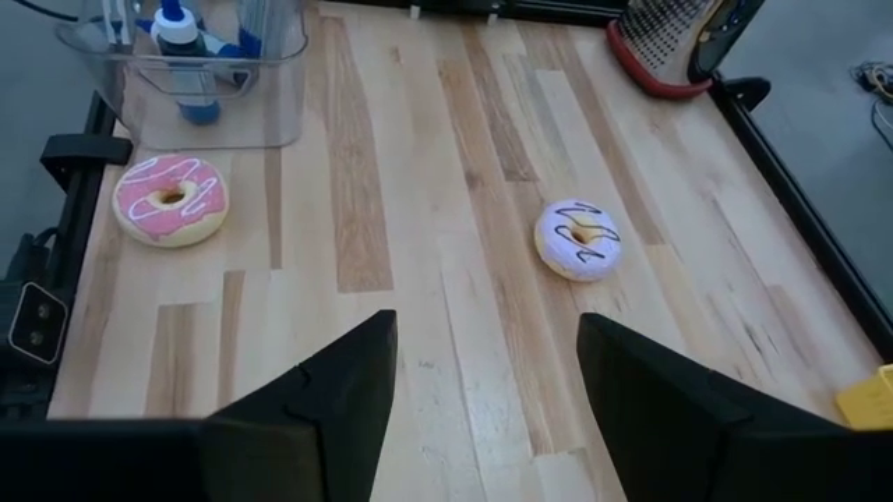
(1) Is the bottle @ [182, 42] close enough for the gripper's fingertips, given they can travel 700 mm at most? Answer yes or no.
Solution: Yes
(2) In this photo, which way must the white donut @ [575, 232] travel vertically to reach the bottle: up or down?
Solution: Up
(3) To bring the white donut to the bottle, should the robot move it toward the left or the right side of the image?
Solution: Left
